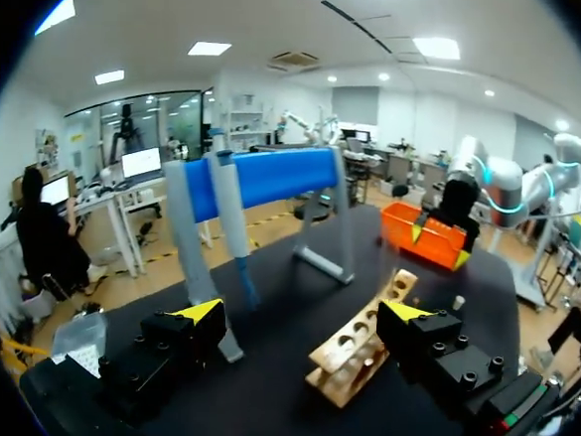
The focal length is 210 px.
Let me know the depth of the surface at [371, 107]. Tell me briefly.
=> The surface at [371, 107] is at a depth of 16 ft.
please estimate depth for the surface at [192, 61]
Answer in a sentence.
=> In this image, the depth of the surface at [192, 61] is roughly 10 ft.
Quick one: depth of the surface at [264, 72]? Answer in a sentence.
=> The camera sees the surface at [264, 72] at a depth of 14 ft.
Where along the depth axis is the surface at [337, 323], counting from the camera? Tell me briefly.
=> The camera depth at the surface at [337, 323] is 1 ft.
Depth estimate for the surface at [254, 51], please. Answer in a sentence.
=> The estimated depth of the surface at [254, 51] from the camera is 10 ft.
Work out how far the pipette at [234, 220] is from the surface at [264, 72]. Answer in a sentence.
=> The distance from the pipette at [234, 220] to the surface at [264, 72] is 18 ft.
